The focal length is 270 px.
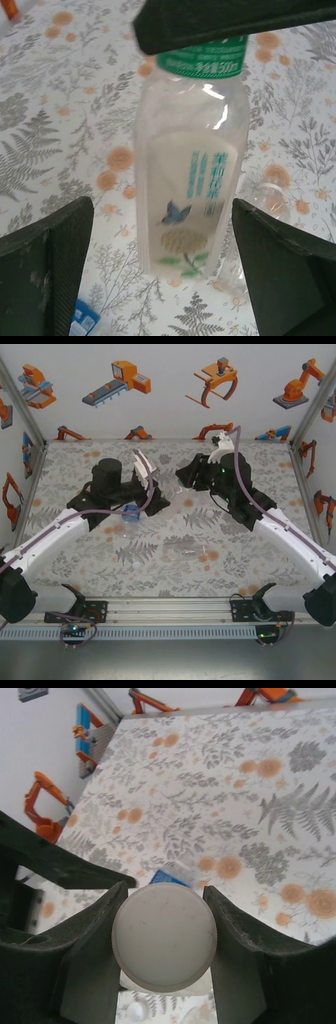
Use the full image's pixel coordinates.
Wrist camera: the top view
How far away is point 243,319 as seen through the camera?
1.123 ft

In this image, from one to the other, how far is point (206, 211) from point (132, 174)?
268 millimetres

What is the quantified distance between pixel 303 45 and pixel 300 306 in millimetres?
571

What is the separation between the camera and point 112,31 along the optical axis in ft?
1.710

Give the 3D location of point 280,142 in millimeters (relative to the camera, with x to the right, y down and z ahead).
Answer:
(180, -41, 442)

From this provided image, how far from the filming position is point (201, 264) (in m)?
0.190

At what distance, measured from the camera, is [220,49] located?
0.109 metres

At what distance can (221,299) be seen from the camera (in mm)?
350

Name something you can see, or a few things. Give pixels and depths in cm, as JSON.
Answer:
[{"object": "labelled bottle", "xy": [192, 176], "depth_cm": 13.6}]

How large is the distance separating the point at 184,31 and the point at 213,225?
107 millimetres

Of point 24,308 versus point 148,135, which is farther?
point 148,135

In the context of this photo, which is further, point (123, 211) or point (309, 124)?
point (309, 124)

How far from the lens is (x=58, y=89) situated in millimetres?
464

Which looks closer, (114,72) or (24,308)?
(24,308)

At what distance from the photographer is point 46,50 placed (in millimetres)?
497

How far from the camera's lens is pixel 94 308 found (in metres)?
0.339

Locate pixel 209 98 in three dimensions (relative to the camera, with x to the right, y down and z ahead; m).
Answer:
(0.018, -0.031, 0.121)

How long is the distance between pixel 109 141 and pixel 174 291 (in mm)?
237
